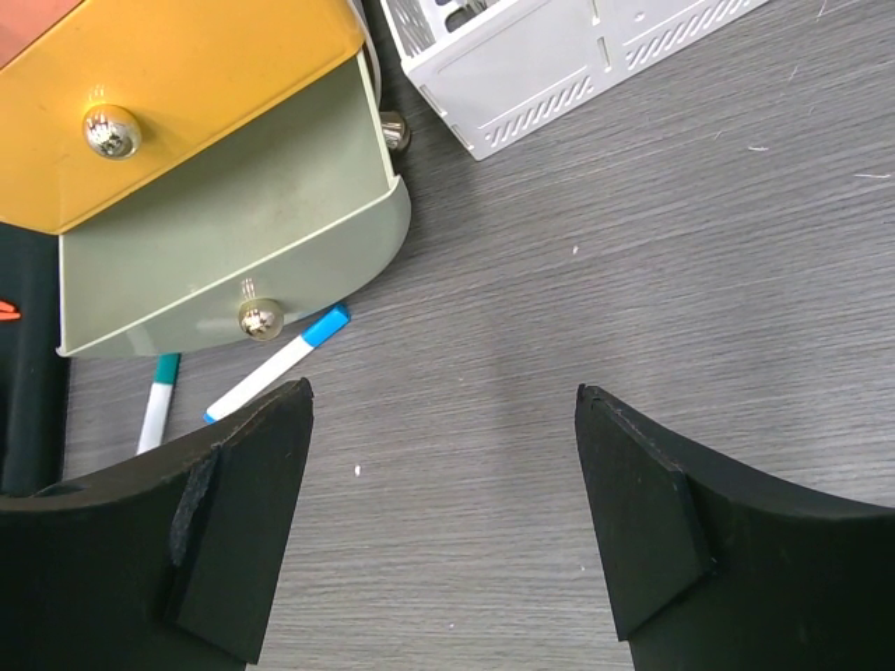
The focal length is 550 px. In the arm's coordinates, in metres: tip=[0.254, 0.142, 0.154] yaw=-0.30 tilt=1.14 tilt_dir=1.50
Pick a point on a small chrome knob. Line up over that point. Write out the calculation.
Small chrome knob: pixel (113, 136)
Going straight down, the gripper lands at: (567, 425)
Error right in the image ≈ -0.154 m
Error up in the image ≈ 0.118 m
Image right, in the arm's axes = (cos(yaw), sin(yaw)) = (cos(-0.30), sin(-0.30)) = (0.955, -0.296)
Image up, in the arm's axes = (-sin(yaw), cos(yaw)) = (0.296, 0.955)
Move = error right × image right + error up × image up = -0.154 × (0.955, -0.296) + 0.118 × (0.296, 0.955) = (-0.112, 0.158) m
New position = tip + move = (0.254, 0.142) + (-0.112, 0.158) = (0.142, 0.300) m
Length of the move = √((-0.112)² + 0.158²) = 0.194 m
Lined up to begin with (within 0.02 m)? 0.194 ≥ 0.02, so no
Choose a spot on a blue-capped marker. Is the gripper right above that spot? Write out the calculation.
Blue-capped marker: pixel (337, 318)
Going straight down, the gripper lands at: (567, 425)
Error right in the image ≈ -0.132 m
Error up in the image ≈ 0.064 m
Image right, in the arm's axes = (cos(yaw), sin(yaw)) = (cos(-0.30), sin(-0.30)) = (0.955, -0.296)
Image up, in the arm's axes = (-sin(yaw), cos(yaw)) = (0.296, 0.955)
Move = error right × image right + error up × image up = -0.132 × (0.955, -0.296) + 0.064 × (0.296, 0.955) = (-0.107, 0.100) m
New position = tip + move = (0.254, 0.142) + (-0.107, 0.100) = (0.147, 0.242) m
Length of the move = √((-0.107)² + 0.100²) = 0.146 m
Lined up (within 0.02 m)? 0.146 ≥ 0.02, so no
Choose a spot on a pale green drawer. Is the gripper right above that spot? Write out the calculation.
Pale green drawer: pixel (290, 213)
Going straight down, the gripper lands at: (567, 425)
Error right in the image ≈ -0.160 m
Error up in the image ≈ 0.131 m
Image right, in the arm's axes = (cos(yaw), sin(yaw)) = (cos(-0.30), sin(-0.30)) = (0.955, -0.296)
Image up, in the arm's axes = (-sin(yaw), cos(yaw)) = (0.296, 0.955)
Move = error right × image right + error up × image up = -0.160 × (0.955, -0.296) + 0.131 × (0.296, 0.955) = (-0.114, 0.172) m
New position = tip + move = (0.254, 0.142) + (-0.114, 0.172) = (0.140, 0.314) m
Length of the move = √((-0.114)² + 0.172²) = 0.206 m
Lined up (within 0.02 m)? 0.206 ≥ 0.02, so no
